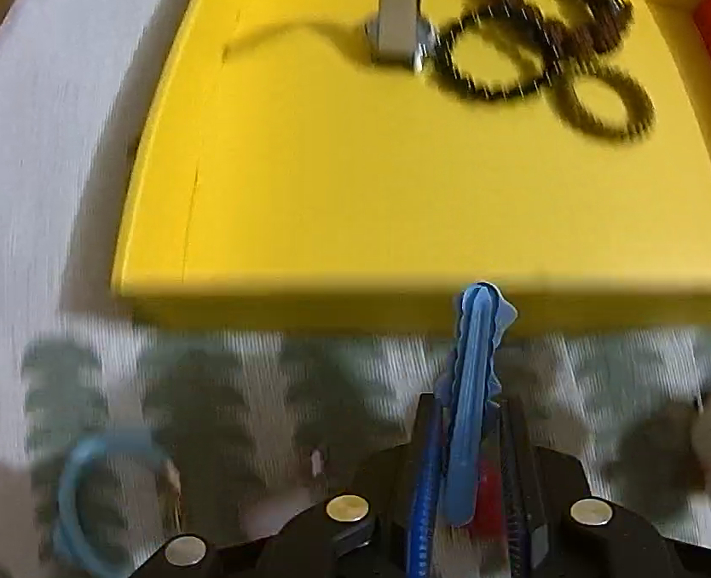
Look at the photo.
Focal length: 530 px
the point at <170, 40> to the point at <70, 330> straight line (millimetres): 158
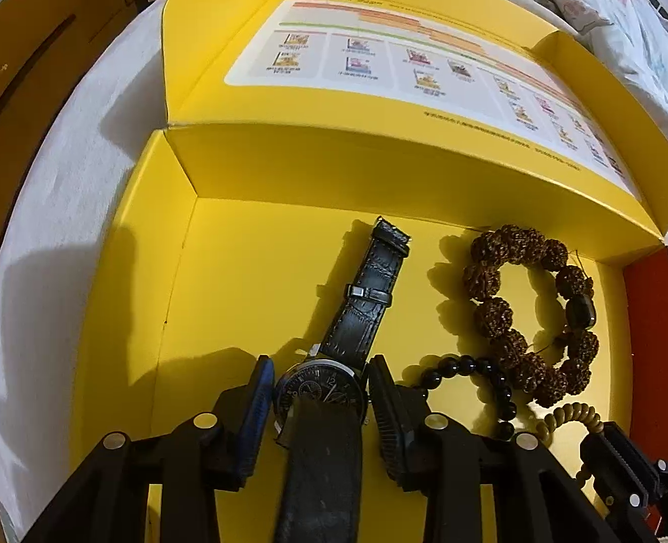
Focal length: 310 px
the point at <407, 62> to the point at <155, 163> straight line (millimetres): 142
